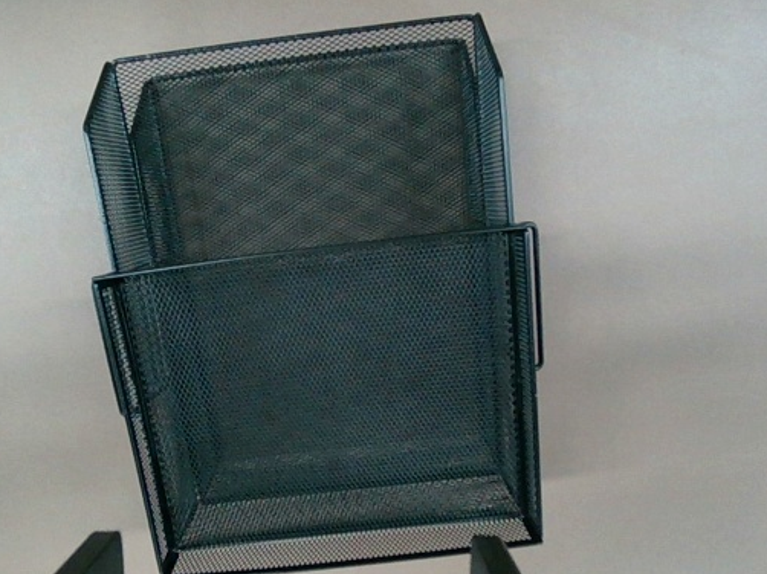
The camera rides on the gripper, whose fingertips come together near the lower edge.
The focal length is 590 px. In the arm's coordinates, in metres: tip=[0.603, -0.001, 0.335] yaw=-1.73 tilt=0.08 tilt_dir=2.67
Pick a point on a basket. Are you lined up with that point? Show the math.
Basket: pixel (323, 379)
Spot straight below the gripper: (334, 328)
Offset right in the picture ≈ -0.010 m
Offset up in the picture ≈ -0.043 m
Picture right, in the arm's axes = (cos(yaw), sin(yaw)) = (cos(-1.73), sin(-1.73)) = (-0.159, -0.987)
Picture up, in the arm's axes = (-sin(yaw), cos(yaw)) = (0.987, -0.159)
Move = offset right · picture right + offset up · picture up = -0.010 · (-0.159, -0.987) + (-0.043) · (0.987, -0.159) = (-0.041, 0.017) m
Goal = tip + move = (0.603, -0.001) + (-0.041, 0.017) = (0.562, 0.016) m
Distance to move = √((-0.041)² + 0.017²) = 0.044 m
Lined up (within 0.02 m)? 0.044 ≥ 0.02, so no
